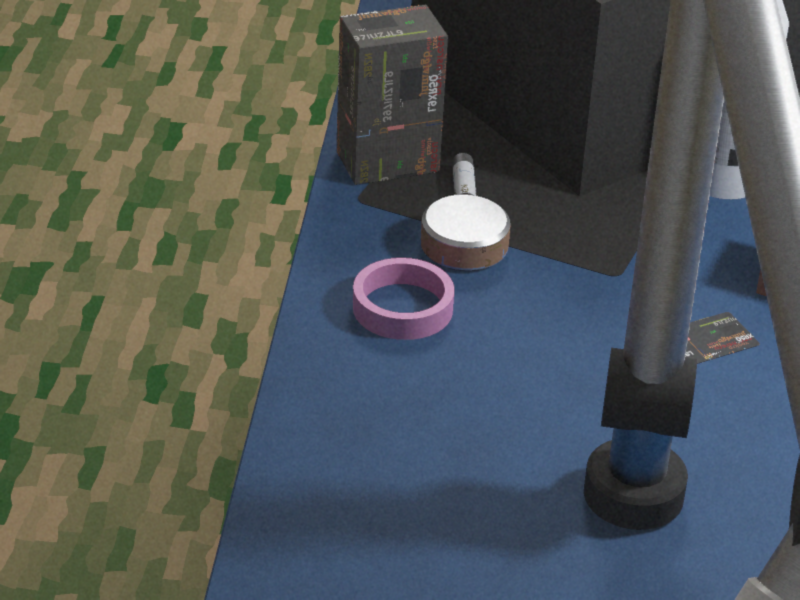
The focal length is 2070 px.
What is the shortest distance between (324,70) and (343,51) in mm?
1457

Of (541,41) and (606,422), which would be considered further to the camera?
(541,41)

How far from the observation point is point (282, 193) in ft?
10.470

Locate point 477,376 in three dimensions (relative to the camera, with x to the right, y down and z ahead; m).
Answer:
(0.069, 0.068, 1.849)

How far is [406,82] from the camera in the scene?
2.024 metres

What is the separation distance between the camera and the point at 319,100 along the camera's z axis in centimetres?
340.9

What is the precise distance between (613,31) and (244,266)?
116.5 cm

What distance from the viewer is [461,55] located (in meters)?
2.176

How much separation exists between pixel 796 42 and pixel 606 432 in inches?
22.65

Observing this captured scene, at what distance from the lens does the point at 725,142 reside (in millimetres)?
2048

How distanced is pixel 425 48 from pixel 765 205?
71.5cm

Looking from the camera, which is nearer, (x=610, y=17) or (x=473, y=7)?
(x=610, y=17)

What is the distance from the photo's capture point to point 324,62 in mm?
3505

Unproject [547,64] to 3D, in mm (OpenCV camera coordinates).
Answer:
(146, -234, 2051)

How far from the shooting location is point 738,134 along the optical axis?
1.385m

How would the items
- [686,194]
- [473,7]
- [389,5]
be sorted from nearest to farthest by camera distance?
1. [686,194]
2. [473,7]
3. [389,5]

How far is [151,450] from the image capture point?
271.1cm

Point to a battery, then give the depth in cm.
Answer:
(463, 175), 206.3 cm
